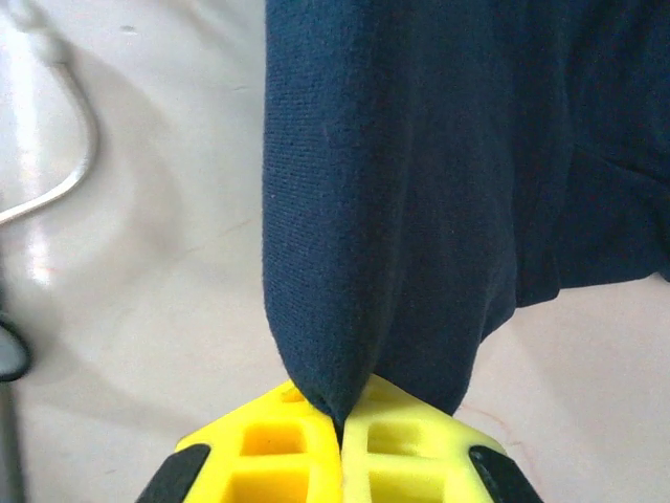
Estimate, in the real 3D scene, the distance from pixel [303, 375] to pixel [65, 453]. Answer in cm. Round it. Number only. 18
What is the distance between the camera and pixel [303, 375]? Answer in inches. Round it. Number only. 3
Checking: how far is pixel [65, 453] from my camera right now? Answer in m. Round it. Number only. 0.19
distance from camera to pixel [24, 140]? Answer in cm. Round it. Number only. 17
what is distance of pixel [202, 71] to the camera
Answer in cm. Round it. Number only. 18
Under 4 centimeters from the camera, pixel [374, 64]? no
